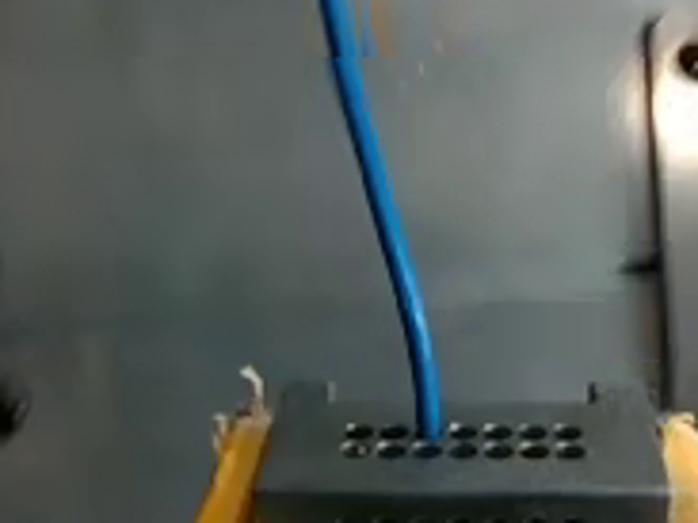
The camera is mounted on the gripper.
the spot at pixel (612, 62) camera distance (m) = 0.217
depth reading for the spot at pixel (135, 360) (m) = 0.222
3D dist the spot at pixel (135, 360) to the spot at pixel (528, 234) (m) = 0.079
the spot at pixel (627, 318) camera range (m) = 0.225
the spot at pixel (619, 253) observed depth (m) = 0.223
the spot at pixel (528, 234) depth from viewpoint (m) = 0.222
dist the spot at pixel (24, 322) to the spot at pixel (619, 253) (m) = 0.114
